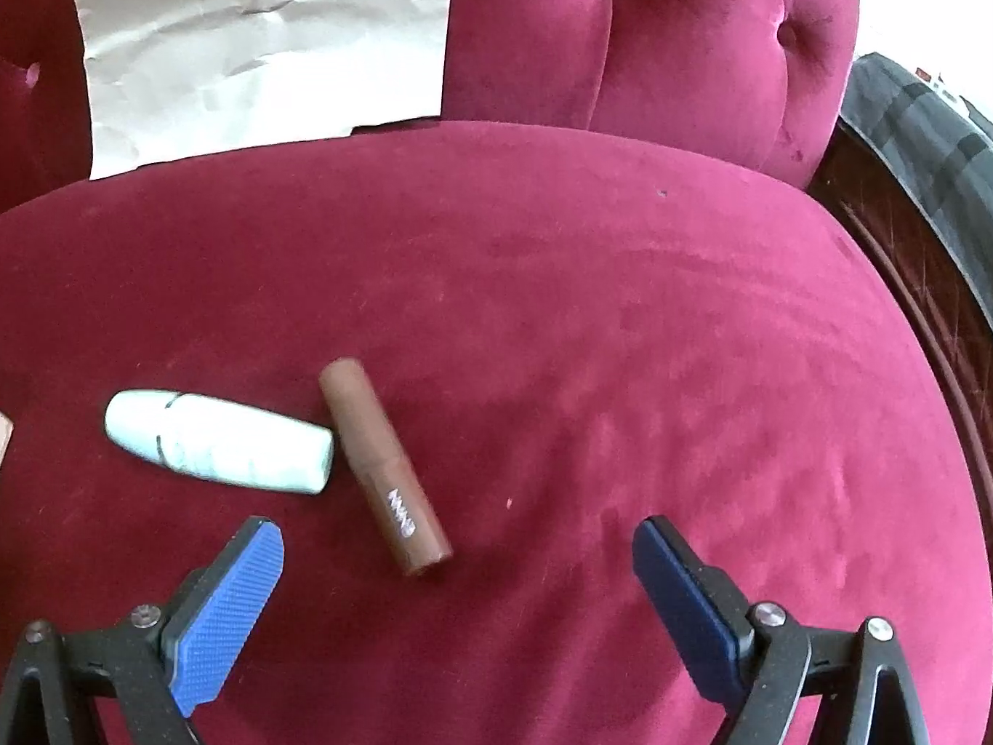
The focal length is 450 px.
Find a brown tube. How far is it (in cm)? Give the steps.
Pixel: (374, 452)
Opposite edges: (356, 477), (405, 453)
Size in the image = sqrt((405 - 356)^2 + (477 - 453)^2) = 55 px
Real size ≈ 1.7 cm
Distance from the camera = focal length * real size / size in the image = 450 * 1.7 / 55 = 13.9 cm
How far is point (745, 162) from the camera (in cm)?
31.5
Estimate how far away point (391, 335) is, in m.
0.17
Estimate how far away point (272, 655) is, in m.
0.11
